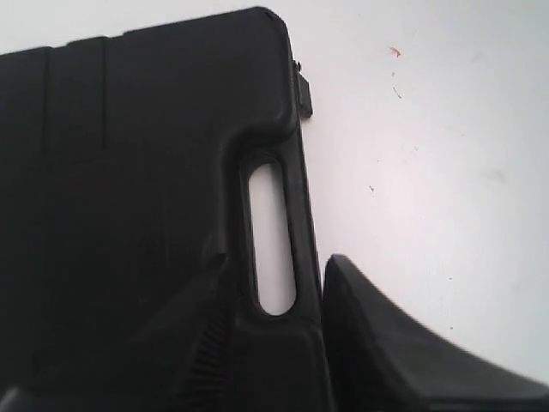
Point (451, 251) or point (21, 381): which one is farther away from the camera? point (451, 251)
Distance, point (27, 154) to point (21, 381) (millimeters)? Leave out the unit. 130
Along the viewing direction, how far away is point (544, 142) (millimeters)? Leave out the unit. 278
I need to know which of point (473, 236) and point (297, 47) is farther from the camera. point (297, 47)
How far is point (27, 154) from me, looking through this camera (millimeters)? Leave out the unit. 263
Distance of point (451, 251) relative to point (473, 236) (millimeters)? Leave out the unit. 17
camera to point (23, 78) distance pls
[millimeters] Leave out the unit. 279
